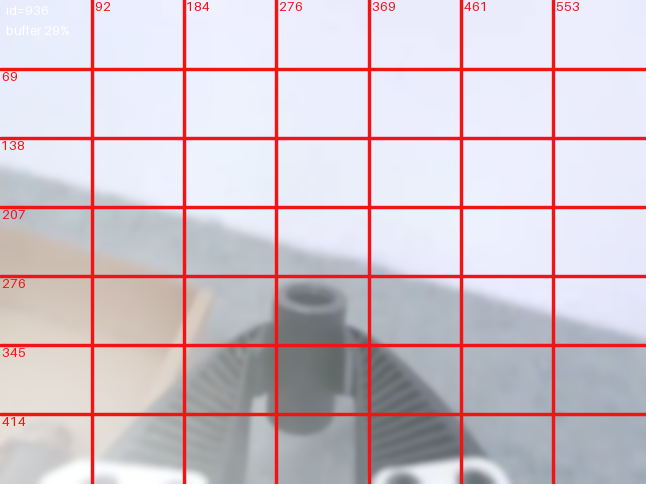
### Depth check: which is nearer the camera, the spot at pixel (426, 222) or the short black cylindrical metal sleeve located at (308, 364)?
short black cylindrical metal sleeve located at (308, 364)

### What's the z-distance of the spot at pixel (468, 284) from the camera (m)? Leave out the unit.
0.354

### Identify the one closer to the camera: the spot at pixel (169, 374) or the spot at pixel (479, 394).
spot at pixel (169, 374)

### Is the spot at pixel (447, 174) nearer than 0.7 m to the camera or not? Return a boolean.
True

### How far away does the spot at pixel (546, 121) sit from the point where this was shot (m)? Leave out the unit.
0.292

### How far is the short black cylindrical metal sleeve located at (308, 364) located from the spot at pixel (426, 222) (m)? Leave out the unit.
0.230

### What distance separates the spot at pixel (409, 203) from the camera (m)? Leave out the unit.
0.317

